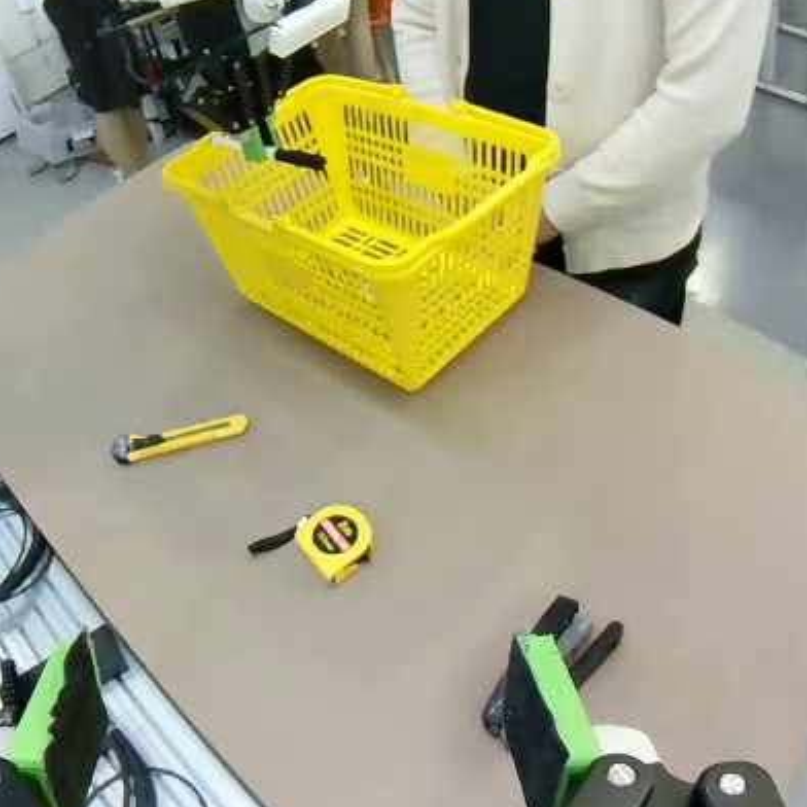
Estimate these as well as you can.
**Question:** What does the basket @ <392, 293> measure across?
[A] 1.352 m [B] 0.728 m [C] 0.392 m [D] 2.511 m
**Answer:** C

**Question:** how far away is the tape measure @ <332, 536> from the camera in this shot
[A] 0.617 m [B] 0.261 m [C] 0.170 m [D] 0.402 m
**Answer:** A

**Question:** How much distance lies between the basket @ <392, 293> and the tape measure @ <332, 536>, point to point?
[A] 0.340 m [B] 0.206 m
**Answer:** B

